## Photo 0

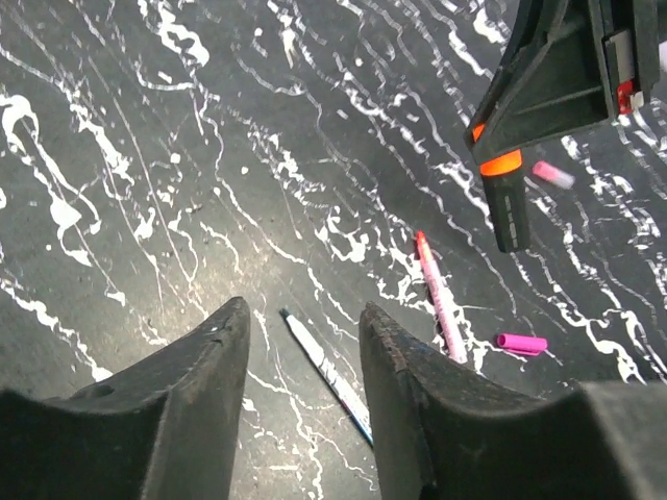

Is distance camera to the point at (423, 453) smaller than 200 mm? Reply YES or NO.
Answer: YES.
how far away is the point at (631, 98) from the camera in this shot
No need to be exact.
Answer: 259 mm.
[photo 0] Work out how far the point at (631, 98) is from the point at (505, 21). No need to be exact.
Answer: 287 mm.
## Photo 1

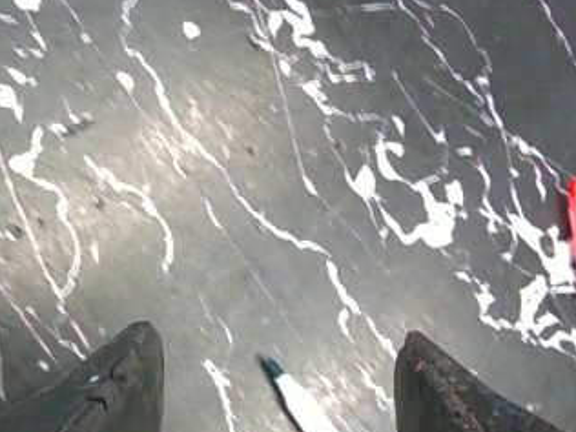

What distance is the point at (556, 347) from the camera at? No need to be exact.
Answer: 278 mm.
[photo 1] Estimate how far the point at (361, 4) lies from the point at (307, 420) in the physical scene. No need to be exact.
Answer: 138 mm.
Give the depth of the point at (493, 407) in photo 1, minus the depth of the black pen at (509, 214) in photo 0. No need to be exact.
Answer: -226 mm.
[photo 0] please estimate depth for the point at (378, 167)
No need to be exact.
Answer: 374 mm.
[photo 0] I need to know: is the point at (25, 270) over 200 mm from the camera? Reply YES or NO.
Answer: YES.
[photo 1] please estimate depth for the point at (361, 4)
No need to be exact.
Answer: 269 mm.
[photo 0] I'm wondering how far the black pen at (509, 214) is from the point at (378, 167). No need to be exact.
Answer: 108 mm.
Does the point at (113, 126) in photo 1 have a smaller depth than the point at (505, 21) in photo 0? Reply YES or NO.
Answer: YES.
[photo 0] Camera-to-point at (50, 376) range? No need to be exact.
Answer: 244 mm.
